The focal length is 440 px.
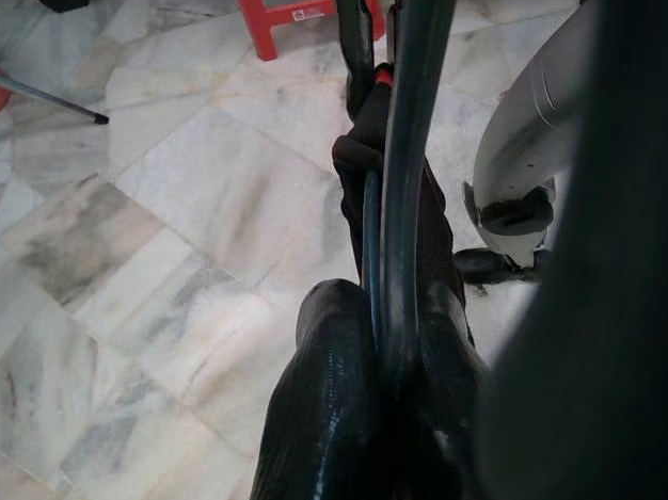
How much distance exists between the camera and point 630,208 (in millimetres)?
80

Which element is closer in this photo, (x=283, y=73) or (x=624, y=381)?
(x=624, y=381)

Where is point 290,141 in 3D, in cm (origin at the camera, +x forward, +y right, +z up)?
(101.7, -10.3, 25.7)

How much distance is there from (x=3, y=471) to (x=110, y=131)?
841 millimetres

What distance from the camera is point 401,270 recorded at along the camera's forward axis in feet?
0.240

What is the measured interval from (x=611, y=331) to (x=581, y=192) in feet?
0.105

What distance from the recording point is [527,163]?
14.40 inches

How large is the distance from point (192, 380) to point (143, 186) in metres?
0.503

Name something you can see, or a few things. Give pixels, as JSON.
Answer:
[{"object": "dark green hanger", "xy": [406, 156]}]

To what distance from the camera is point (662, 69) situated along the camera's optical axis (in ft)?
0.280

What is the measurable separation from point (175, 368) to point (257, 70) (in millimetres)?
761

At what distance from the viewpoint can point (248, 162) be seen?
102.5 centimetres

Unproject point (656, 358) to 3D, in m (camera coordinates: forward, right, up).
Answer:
(0.069, 0.053, -0.018)

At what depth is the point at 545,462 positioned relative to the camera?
0.067 meters

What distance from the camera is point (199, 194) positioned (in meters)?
1.027

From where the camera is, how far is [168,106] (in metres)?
1.146

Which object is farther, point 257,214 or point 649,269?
point 257,214
